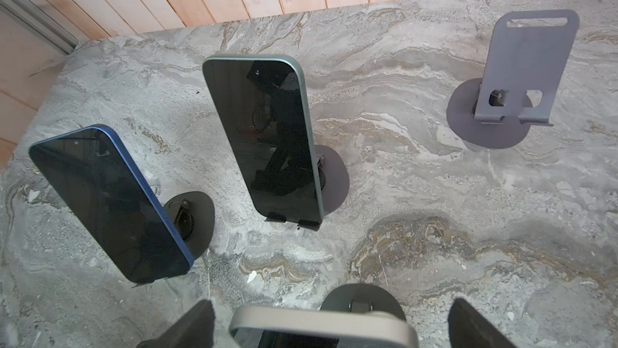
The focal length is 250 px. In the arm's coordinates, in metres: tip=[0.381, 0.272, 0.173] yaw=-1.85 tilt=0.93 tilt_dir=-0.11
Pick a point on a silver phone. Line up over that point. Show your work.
Silver phone: pixel (323, 328)
Going straight down, the gripper lands at: (334, 314)
Error right in the image ~ -0.001 m
Error up in the image ~ -0.003 m
Image right, in the arm's axes = (cos(yaw), sin(yaw)) = (cos(-1.85), sin(-1.85)) = (-0.276, -0.961)
Image up, in the arm's axes = (-sin(yaw), cos(yaw)) = (0.961, -0.276)
Move = error right * image right + error up * image up = -0.001 * (-0.276, -0.961) + (-0.003) * (0.961, -0.276) = (-0.003, 0.002) m
New position = tip + move = (0.381, 0.272) + (-0.003, 0.002) = (0.378, 0.274) m
Length of the move = sqrt((-0.003)**2 + 0.002**2) = 0.004 m
Lined up to begin with (within 0.02 m)? 0.004 < 0.02, so yes
